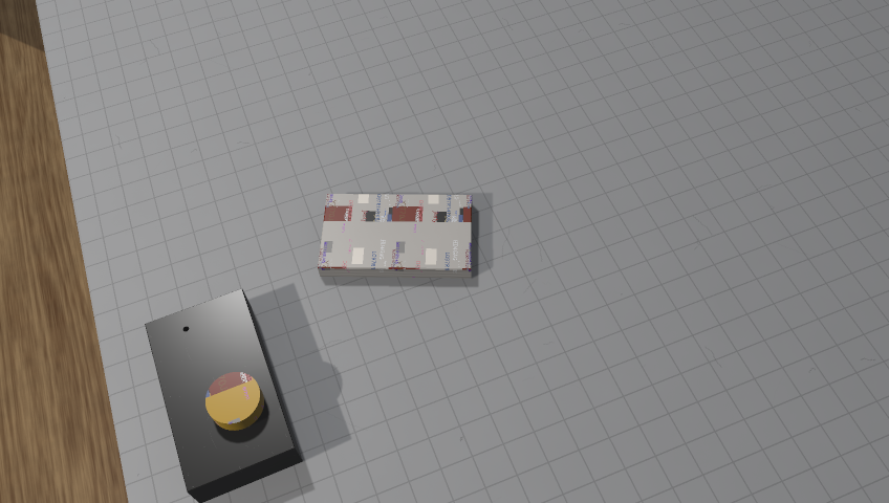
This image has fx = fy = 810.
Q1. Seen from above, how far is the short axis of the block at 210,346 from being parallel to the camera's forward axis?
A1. 67°

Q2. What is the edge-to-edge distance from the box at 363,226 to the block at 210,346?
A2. 6 centimetres

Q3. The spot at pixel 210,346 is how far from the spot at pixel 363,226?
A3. 14 centimetres

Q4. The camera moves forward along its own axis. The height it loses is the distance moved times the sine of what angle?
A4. 59°

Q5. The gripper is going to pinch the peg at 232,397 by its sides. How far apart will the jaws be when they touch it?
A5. 4 centimetres

